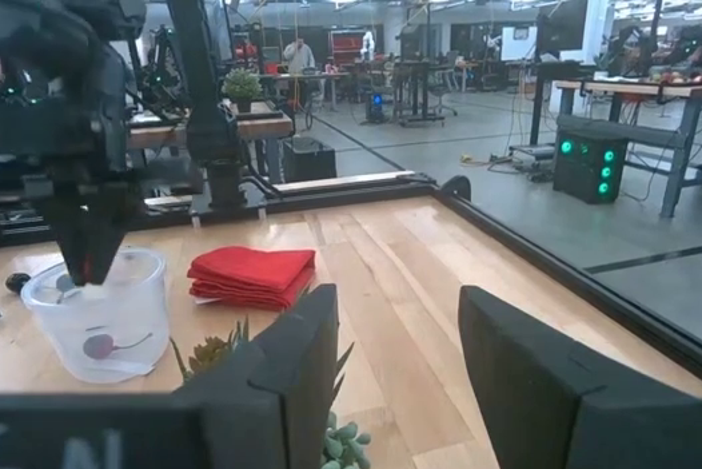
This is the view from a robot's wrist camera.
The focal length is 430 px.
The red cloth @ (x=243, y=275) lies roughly sixteen inches from the fingertips.
